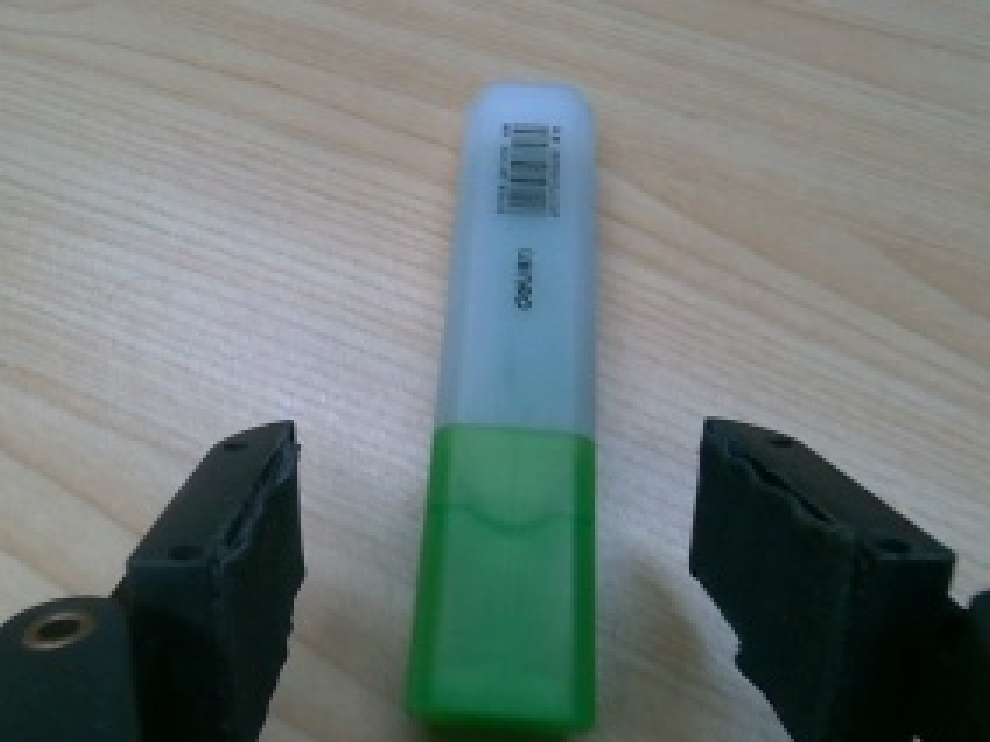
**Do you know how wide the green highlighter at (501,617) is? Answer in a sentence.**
The green highlighter at (501,617) is roughly 2.3 centimetres across.

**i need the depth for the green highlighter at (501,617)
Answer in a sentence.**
The depth of the green highlighter at (501,617) is 9.8 centimetres.

